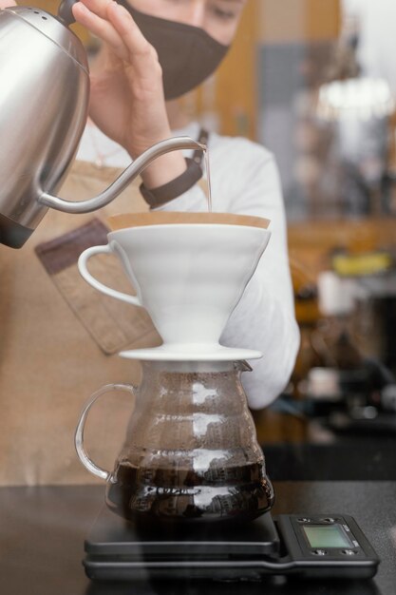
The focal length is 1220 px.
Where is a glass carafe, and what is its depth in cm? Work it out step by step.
Pixel: (186, 447)
Opposite edges: (148, 361), (218, 519)
Size in pixels = sqrt((218 - 148)^2 + (519 - 361)^2) = 173 px
True size ≈ 12.3 cm
Distance from the camera = focal length * true size / size in pixels = 1220 * 12.3 / 173 = 86.7 cm
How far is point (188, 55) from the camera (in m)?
1.247
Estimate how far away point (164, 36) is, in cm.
121.6
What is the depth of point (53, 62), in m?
0.929
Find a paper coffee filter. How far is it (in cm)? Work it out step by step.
Pixel: (184, 219)
Opposite edges: (108, 219), (268, 219)
Size in pixels = 268 - 108 = 160 px
True size ≈ 11.5 cm
Distance from the camera = focal length * true size / size in pixels = 1220 * 11.5 / 160 = 87.7 cm
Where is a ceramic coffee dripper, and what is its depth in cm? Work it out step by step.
Pixel: (184, 281)
Opposite edges: (80, 259), (241, 293)
Size in pixels = sqrt((241 - 80)^2 + (293 - 259)^2) = 165 px
True size ≈ 11.9 cm
Distance from the camera = focal length * true size / size in pixels = 1220 * 11.9 / 165 = 88.0 cm
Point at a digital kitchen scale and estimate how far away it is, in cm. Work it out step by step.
Pixel: (229, 549)
Opposite edges: (86, 549), (371, 549)
Size in pixels = 371 - 86 = 285 px
True size ≈ 19.4 cm
Distance from the camera = focal length * true size / size in pixels = 1220 * 19.4 / 285 = 83.0 cm
